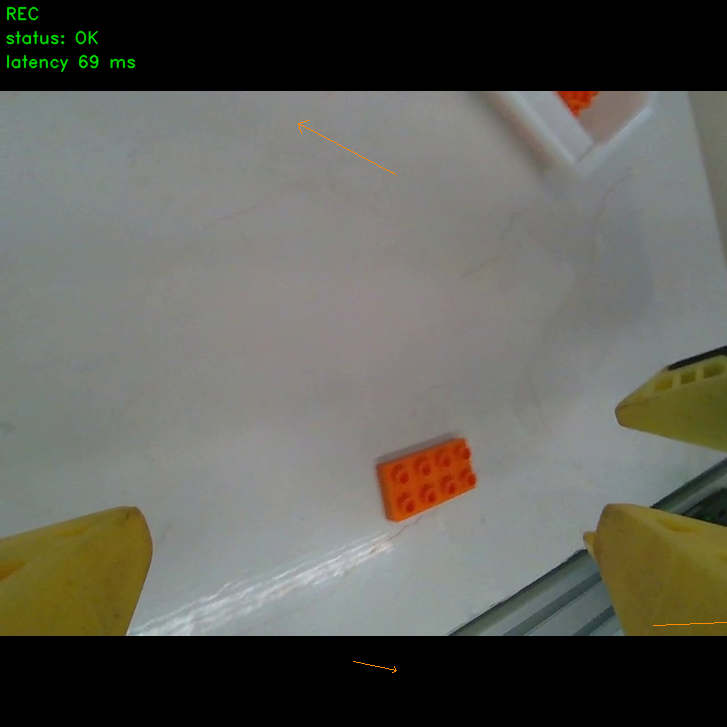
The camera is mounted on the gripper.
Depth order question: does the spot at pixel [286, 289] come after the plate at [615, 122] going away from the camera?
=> No.
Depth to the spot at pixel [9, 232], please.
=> ~175 millimeters.
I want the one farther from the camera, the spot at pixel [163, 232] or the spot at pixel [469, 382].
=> The spot at pixel [469, 382].
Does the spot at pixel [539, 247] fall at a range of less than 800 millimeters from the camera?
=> Yes.
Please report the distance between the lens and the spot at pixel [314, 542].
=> ~224 millimeters.
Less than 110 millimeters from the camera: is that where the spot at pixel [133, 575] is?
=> Yes.
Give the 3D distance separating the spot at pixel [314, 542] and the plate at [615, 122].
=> ~373 millimeters.
